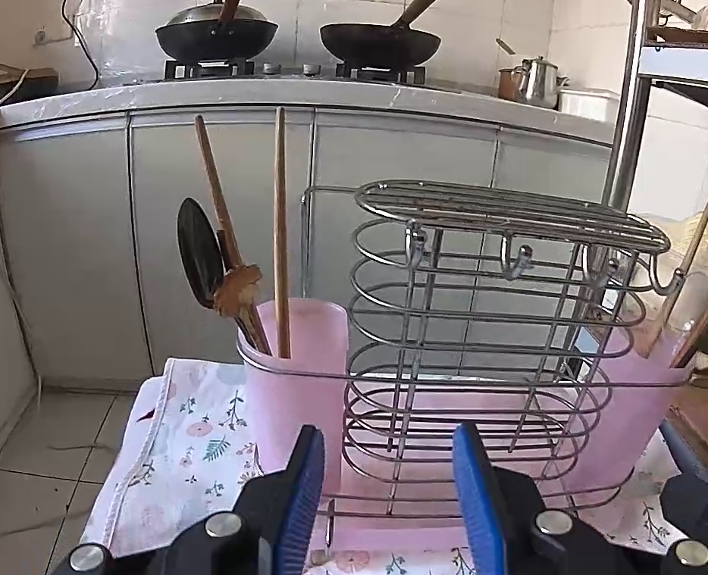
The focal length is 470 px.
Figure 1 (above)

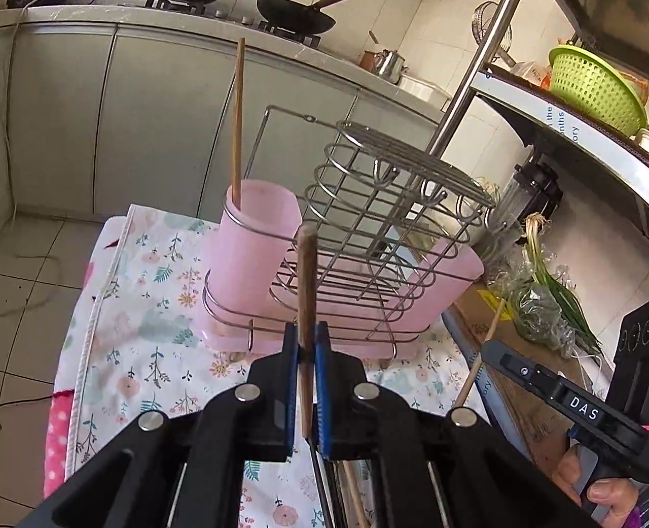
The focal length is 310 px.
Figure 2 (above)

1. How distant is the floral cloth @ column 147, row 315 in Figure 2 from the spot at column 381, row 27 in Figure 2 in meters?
Around 1.579 metres, point to point.
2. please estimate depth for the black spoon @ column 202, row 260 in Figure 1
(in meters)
It's roughly 0.183 metres from the lens.
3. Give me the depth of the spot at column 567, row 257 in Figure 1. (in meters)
Estimated at 1.061 metres.
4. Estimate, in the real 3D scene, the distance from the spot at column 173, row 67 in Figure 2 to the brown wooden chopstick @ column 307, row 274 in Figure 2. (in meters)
About 0.893 metres.
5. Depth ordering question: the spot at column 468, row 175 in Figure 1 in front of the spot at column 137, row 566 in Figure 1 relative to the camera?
no
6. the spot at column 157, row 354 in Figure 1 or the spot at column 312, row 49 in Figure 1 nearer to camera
The spot at column 157, row 354 in Figure 1.
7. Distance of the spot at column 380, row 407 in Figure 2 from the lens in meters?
I'd estimate 0.073 metres.
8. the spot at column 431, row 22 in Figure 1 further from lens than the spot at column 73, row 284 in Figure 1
yes
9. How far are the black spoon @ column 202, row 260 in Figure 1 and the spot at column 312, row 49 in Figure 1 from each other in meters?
Roughly 1.345 metres in a straight line.
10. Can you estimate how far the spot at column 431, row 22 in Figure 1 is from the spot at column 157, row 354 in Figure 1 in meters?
Close to 1.253 metres.
